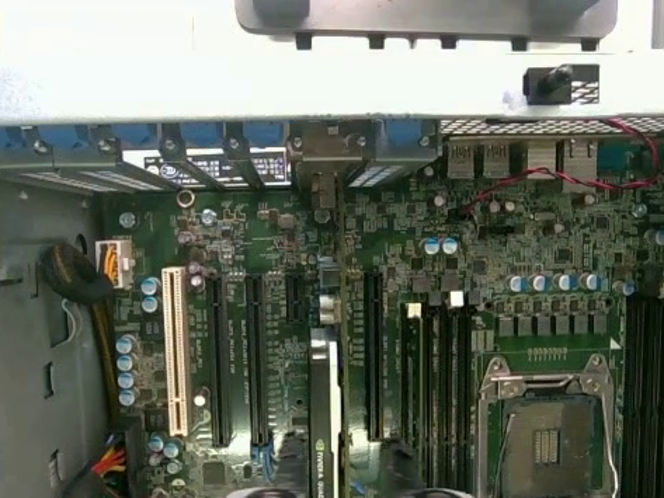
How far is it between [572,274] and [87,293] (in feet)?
0.79

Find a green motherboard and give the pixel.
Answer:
(433,295)

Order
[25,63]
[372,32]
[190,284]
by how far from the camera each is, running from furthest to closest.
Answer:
[372,32] > [190,284] > [25,63]

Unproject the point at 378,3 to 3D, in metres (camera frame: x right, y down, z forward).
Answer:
(0.025, -0.131, 0.304)

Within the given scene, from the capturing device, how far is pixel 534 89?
0.14 metres

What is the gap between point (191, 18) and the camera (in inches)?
11.68

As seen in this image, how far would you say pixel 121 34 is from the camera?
0.29 m

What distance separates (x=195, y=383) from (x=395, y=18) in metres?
0.22

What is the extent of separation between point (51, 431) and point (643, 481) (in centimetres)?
30.8

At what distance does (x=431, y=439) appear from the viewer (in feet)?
0.96

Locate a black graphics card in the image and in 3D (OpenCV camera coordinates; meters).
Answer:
(322, 436), at (-0.004, 0.076, 0.218)

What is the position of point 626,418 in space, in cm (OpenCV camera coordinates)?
(16.3, 9.4, 30.1)

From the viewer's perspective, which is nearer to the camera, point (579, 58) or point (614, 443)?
point (579, 58)

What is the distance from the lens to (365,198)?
291 millimetres

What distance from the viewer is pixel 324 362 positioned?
8.68 inches

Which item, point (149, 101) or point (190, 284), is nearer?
point (149, 101)

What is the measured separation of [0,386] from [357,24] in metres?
0.24

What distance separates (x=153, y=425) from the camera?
28.1 centimetres

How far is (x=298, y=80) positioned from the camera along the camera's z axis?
13.8cm
